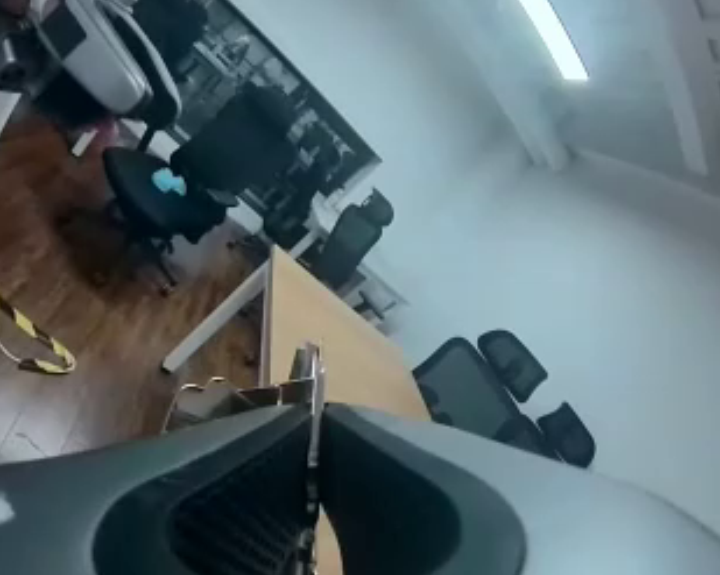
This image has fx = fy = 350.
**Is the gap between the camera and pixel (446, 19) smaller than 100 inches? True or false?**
true

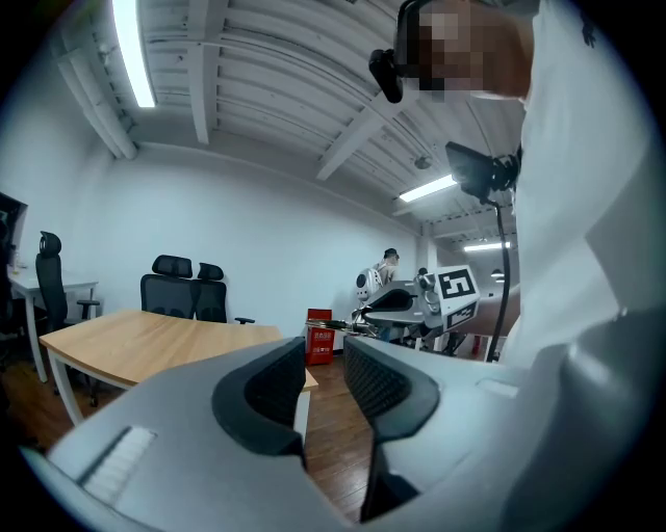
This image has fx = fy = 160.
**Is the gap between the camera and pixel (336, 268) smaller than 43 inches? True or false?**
false

